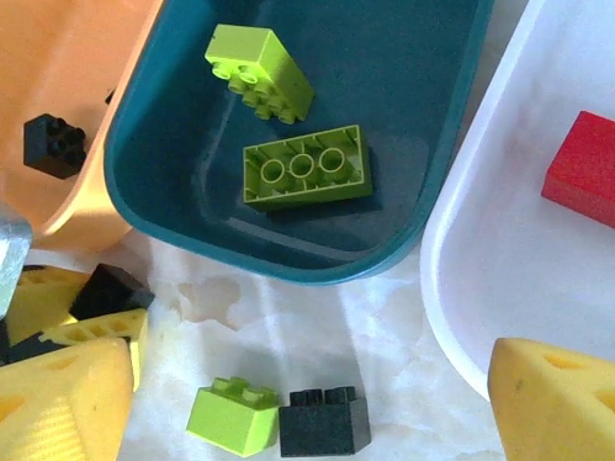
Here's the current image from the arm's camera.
To set a sponge in the opposite half of the image from the part of the translucent white tray at (x=608, y=40), should the robot put it in the left or right half? Format: JSON
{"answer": "left"}
If a hand at the photo's centre retreats from the translucent white tray at (x=608, y=40), does it go left or right? Format: JSON
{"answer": "left"}
If a horizontal line swept up the image from its bottom edge, which would it touch first, the lime green lego at (x=249, y=57) or the larger lime lego at (x=317, y=168)? Format: JSON
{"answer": "the larger lime lego"}
